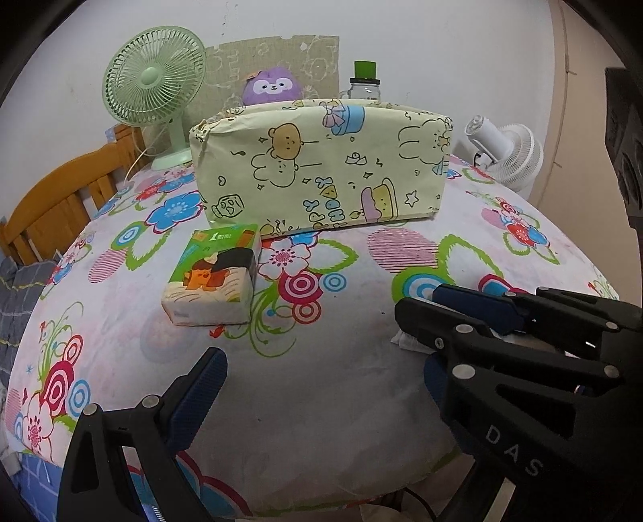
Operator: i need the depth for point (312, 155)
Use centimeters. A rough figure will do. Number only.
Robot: 15
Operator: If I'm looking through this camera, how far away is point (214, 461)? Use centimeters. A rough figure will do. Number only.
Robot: 8
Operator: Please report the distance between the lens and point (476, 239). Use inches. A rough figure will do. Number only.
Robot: 8
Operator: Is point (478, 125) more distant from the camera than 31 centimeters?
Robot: yes
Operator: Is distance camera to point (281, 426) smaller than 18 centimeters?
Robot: yes
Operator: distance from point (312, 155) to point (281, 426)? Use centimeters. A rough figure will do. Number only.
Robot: 16
